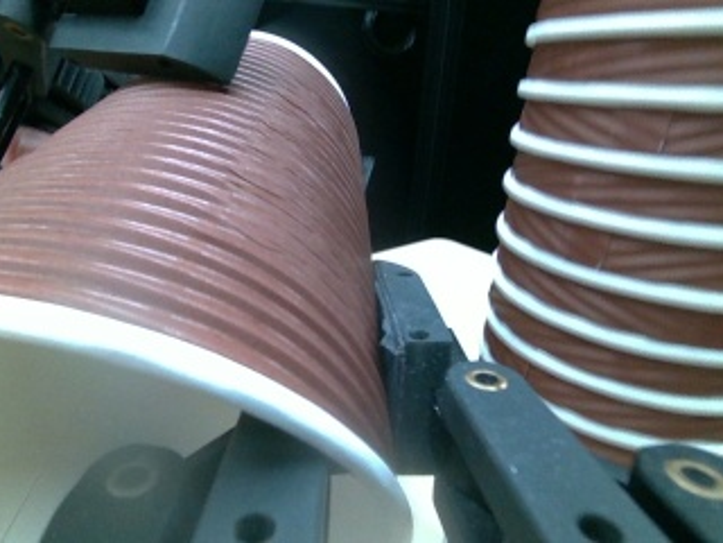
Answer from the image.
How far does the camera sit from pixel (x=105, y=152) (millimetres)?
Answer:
72
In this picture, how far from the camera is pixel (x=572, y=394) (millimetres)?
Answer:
142
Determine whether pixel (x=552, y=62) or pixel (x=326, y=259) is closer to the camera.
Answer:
pixel (x=326, y=259)
